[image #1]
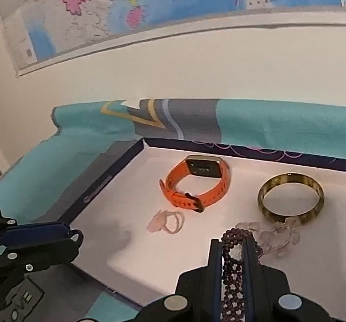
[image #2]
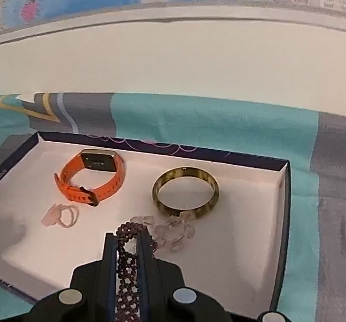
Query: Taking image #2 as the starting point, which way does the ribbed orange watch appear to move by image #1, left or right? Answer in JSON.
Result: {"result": "right"}
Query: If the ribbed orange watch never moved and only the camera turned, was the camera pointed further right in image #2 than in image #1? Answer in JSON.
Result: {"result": "yes"}
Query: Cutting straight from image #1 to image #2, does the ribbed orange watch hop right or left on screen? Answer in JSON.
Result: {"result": "left"}
